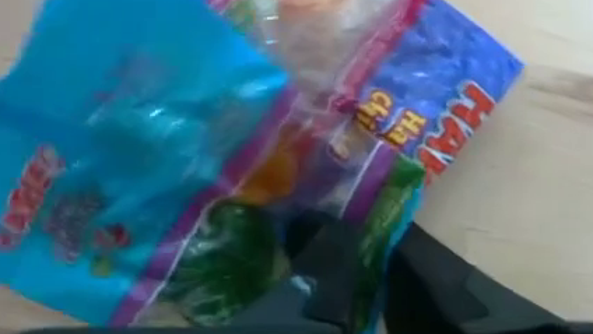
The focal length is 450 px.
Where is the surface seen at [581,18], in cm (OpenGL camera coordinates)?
(7.4, 3.8, -11.1)

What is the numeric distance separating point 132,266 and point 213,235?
1.8 cm

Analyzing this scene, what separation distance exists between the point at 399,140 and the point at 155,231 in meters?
0.054

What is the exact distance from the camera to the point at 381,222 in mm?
94

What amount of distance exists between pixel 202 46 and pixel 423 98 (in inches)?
1.84

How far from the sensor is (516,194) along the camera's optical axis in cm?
10.9

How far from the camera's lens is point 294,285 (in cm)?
6.9

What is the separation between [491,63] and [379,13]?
2.7 centimetres

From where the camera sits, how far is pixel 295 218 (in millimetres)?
99

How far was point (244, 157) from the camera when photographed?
0.095 metres

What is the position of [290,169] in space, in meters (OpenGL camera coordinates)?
(-0.001, -0.001, -0.097)

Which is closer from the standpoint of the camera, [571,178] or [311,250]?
[311,250]

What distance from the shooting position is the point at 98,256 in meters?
0.097

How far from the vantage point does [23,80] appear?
3.39 inches

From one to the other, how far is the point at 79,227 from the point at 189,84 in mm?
37

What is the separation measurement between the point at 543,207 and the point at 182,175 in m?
0.086

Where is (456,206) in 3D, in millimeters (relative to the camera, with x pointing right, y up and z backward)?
(40, -10, -110)

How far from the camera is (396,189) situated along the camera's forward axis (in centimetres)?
9.5

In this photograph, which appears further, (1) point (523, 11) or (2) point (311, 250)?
(1) point (523, 11)

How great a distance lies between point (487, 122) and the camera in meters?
0.111
